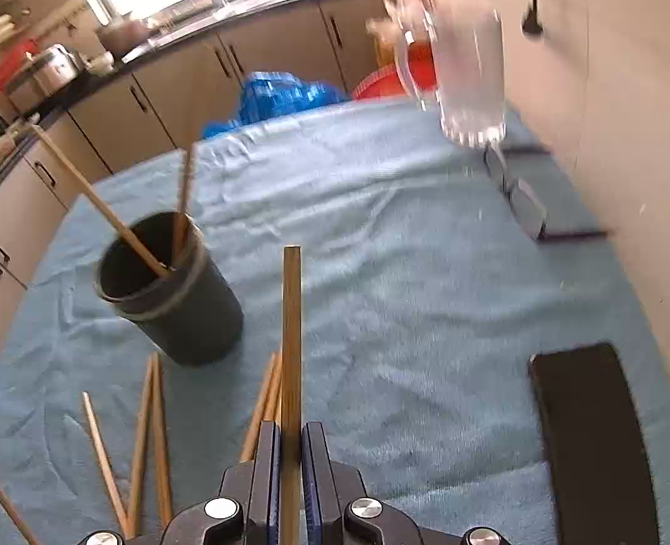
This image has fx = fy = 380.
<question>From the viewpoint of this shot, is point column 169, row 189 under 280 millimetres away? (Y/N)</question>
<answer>N</answer>
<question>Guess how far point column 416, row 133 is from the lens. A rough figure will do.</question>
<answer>Close to 440 millimetres.</answer>
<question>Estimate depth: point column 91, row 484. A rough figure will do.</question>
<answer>227 millimetres, roughly.</answer>
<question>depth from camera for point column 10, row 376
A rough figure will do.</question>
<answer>Maybe 323 millimetres.</answer>
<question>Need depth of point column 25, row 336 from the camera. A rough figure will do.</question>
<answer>I'd estimate 361 millimetres.</answer>
